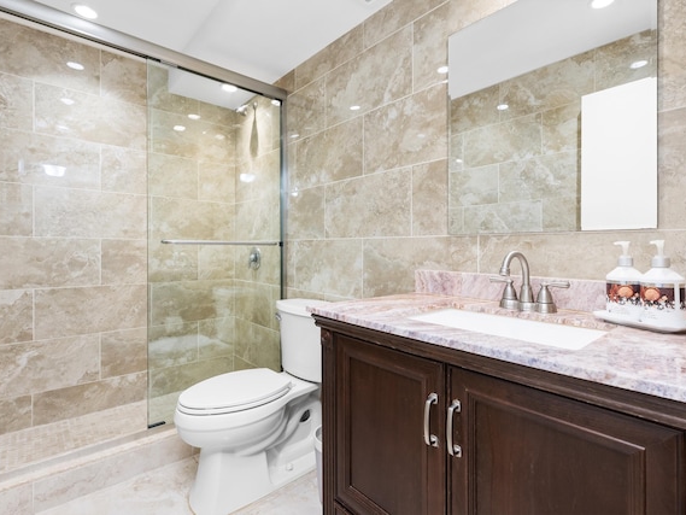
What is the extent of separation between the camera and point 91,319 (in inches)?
89.9

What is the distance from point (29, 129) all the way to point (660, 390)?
9.29 feet

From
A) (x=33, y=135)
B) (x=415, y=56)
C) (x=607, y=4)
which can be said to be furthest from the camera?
(x=33, y=135)

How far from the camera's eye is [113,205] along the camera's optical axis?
92.4 inches

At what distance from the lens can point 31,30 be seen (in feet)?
6.84

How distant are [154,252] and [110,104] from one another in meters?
1.03

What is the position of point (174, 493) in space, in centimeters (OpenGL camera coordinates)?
(-76, -107, -170)

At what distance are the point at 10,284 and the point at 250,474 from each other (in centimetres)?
167

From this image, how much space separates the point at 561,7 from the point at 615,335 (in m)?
1.05

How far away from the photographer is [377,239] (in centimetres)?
176

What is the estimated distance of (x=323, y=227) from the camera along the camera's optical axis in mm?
2081

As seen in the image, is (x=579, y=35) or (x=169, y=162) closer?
(x=579, y=35)

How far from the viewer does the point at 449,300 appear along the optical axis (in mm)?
1317

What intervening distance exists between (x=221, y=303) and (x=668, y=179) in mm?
2249

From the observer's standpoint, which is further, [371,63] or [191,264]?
[191,264]

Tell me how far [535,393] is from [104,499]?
1.92 meters

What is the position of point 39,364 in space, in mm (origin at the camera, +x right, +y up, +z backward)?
(-1713, -606, -2139)

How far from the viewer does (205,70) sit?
2.06 metres

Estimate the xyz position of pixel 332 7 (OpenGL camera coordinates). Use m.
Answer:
(-0.05, 1.19, -1.75)

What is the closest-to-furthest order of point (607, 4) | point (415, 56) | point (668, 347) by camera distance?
point (668, 347) < point (607, 4) < point (415, 56)

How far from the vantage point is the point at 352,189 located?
1887mm

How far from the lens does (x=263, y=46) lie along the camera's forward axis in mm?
2072

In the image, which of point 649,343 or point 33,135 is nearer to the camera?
point 649,343
